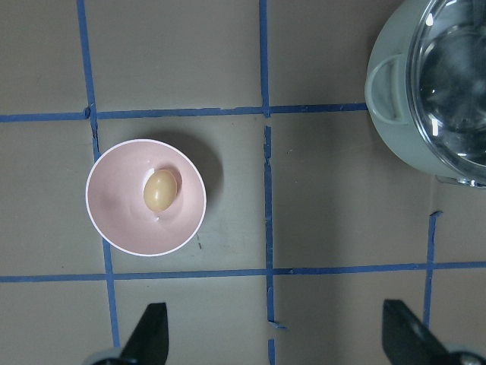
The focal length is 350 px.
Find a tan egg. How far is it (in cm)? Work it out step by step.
Location: (161, 186)
Opposite edges: (146, 204), (173, 177)
Size in pixels = sqrt((173 - 146)^2 + (204 - 177)^2) = 38 px
Actual size: about 4.8 cm
Depth = focal length * actual size / size in pixels = 350 * 4.8 / 38 = 44.2 cm
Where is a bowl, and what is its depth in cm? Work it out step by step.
Location: (139, 231)
Opposite edges: (86, 197), (206, 197)
Size in pixels = 206 - 86 = 120 px
Actual size: about 14.5 cm
Depth = focal length * actual size / size in pixels = 350 * 14.5 / 120 = 42.3 cm
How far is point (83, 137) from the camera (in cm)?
45.9
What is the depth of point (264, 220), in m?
0.49
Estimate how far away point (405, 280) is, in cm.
51.0
